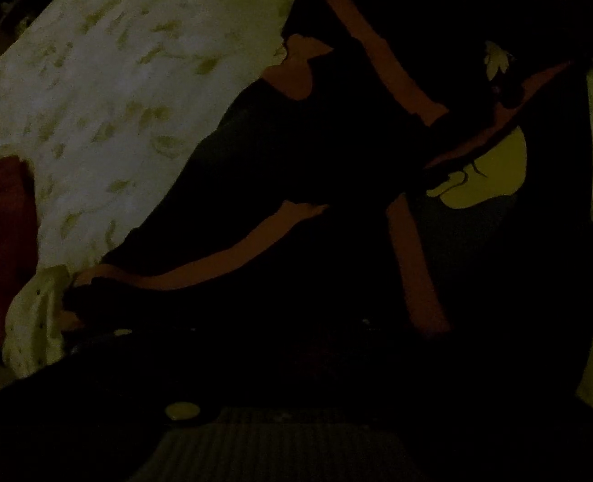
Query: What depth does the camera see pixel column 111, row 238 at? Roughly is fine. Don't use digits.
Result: three hundred three millimetres
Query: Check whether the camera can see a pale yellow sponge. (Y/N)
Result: N
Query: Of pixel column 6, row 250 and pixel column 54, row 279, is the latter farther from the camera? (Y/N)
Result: N
